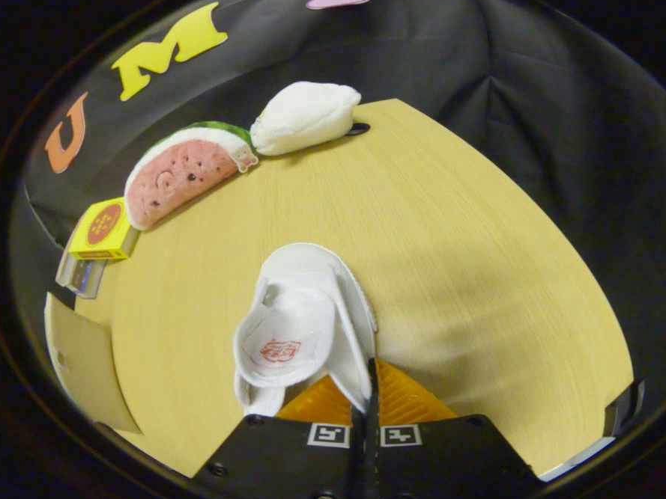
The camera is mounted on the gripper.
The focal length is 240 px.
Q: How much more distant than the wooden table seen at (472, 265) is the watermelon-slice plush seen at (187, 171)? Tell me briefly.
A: Roughly 16.2 centimetres.
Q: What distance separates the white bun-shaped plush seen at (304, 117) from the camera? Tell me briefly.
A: Estimated at 30.8 centimetres.
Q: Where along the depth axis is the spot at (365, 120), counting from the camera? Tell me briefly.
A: It's about 39.6 centimetres away.
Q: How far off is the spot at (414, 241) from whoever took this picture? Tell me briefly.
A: Around 21.5 centimetres.
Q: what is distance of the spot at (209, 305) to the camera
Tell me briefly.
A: Close to 24.8 centimetres.
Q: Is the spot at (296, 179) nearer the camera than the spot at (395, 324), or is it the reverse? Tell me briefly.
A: The spot at (395, 324), I think.
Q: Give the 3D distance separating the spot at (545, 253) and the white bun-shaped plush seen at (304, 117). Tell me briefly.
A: 36.8 centimetres or so.
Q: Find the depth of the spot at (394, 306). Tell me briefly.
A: Its depth is about 18.6 centimetres.
